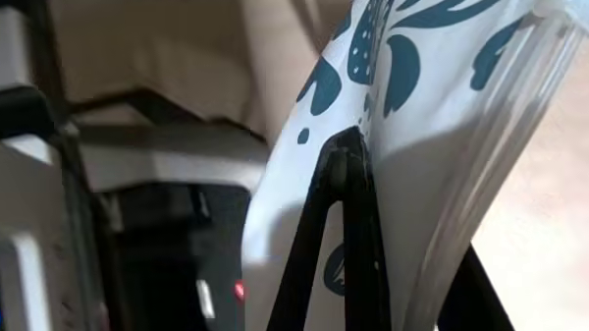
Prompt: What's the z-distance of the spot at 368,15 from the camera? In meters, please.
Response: About 0.137m from the camera.

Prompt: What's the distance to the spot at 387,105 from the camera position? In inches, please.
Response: Estimated at 4.0in.

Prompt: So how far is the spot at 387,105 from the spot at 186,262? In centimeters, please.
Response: My estimate is 73.8cm.

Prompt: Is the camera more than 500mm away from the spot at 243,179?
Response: yep

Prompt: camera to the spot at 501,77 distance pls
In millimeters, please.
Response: Approximately 76mm.

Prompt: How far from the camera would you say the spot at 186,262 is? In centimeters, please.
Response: Depth: 81.2cm.

